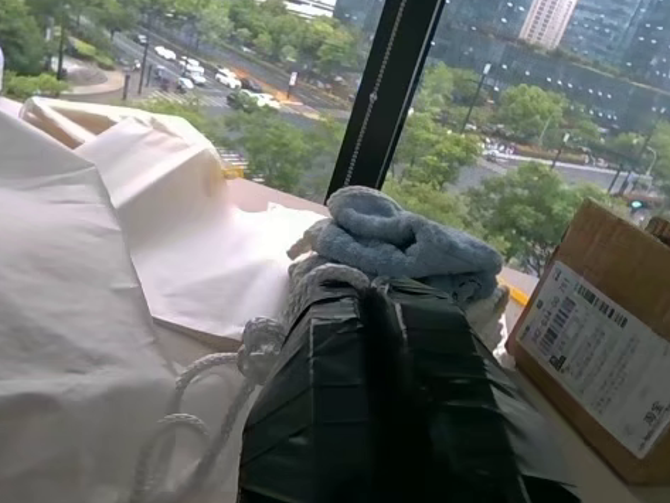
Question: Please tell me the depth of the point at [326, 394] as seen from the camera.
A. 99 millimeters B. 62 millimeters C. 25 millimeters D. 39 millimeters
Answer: B.

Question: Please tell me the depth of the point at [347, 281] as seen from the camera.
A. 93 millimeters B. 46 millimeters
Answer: A.

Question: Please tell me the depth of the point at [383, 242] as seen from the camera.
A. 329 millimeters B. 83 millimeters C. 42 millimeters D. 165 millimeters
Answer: A.

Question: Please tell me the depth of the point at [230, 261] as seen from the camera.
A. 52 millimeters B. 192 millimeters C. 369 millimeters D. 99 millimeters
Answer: C.

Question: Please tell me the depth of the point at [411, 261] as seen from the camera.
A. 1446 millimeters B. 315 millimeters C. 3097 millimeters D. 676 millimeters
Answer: B.

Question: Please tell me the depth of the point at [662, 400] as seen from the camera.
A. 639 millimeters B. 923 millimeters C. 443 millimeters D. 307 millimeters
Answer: D.

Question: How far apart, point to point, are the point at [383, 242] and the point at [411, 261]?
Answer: 22 millimeters

